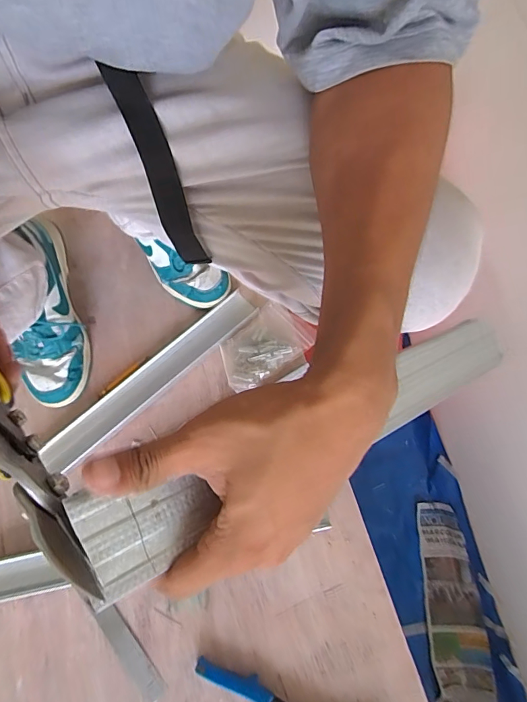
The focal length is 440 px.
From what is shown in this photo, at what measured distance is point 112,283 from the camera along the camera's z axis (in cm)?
72.1

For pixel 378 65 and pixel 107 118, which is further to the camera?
pixel 107 118

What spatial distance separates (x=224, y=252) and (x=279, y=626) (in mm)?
474

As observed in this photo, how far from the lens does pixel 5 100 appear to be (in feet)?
1.092

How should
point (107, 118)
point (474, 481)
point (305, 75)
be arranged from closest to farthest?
point (305, 75) < point (107, 118) < point (474, 481)

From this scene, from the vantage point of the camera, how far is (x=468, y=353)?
1.400 feet

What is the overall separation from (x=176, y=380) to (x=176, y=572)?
46.1 centimetres

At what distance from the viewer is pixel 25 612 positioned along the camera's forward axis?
561 millimetres

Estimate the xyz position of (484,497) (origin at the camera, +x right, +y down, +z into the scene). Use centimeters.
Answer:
(53.0, 35.1, 104.8)

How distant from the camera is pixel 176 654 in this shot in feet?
1.791

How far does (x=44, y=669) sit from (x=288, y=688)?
301 millimetres

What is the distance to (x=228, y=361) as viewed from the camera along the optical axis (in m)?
0.660

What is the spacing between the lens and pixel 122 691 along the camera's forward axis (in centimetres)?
53.2

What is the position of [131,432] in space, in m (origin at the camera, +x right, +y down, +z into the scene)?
(-0.192, 0.119, 0.634)

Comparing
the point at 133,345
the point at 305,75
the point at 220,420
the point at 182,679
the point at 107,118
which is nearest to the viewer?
the point at 220,420

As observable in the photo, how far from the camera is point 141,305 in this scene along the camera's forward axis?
707mm

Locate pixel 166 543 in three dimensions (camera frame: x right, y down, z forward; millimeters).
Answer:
(-48, 95, 216)

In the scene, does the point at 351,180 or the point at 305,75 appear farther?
the point at 305,75

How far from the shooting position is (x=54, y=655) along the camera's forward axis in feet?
1.787

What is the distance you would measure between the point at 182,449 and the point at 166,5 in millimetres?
246

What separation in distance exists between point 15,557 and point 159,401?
0.893 feet

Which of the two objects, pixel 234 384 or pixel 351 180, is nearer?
pixel 351 180

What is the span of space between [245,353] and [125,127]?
391mm
